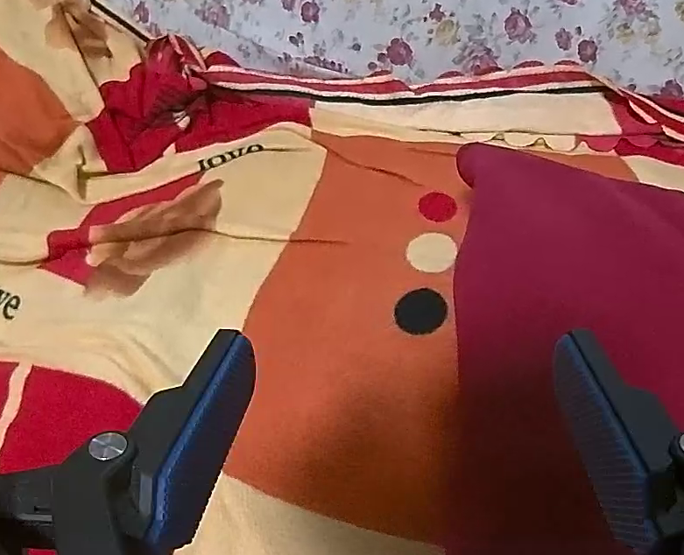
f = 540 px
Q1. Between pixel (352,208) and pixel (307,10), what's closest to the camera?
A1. pixel (352,208)

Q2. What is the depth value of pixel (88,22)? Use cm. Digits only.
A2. 46.6

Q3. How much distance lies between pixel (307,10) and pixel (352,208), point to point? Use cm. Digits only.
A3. 23.7

